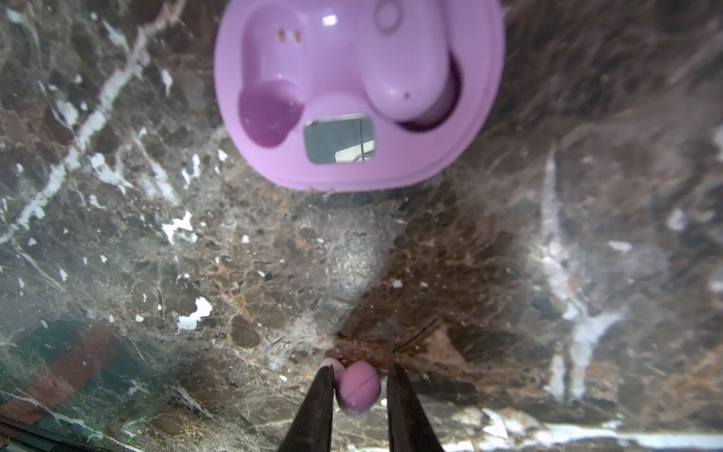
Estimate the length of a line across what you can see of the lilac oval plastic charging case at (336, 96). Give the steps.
Real size ≈ 5.9 cm
Edges: (216, 96), (495, 96)
Apparent size = 495 − 216 = 279 px
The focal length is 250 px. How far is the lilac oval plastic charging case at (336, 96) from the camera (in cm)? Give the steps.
Distance from the camera = focal length × real size / apparent size = 250 × 5.9 / 279 = 5.3 cm
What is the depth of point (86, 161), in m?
0.106
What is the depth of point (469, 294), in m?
0.076
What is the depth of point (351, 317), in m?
0.093
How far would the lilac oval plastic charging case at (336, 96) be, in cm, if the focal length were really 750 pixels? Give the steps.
Distance from the camera = focal length × real size / apparent size = 750 × 5.9 / 279 = 15.9 cm
